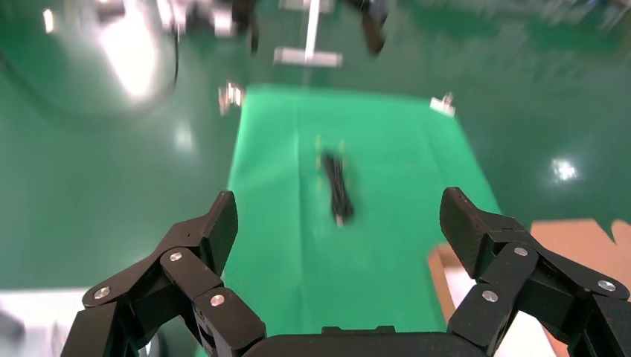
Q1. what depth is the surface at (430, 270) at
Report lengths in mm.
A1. I'd estimate 600 mm.

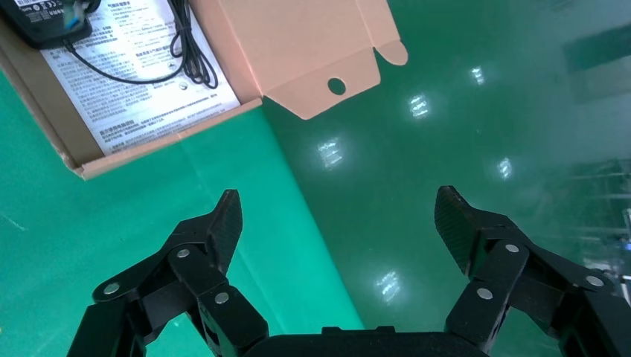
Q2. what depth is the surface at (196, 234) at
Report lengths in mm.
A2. I'd estimate 113 mm.

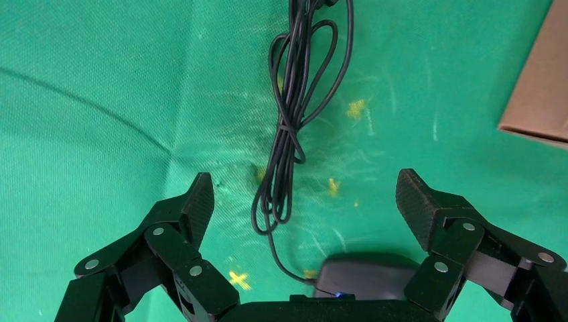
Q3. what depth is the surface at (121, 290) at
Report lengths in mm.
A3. I'd estimate 90 mm.

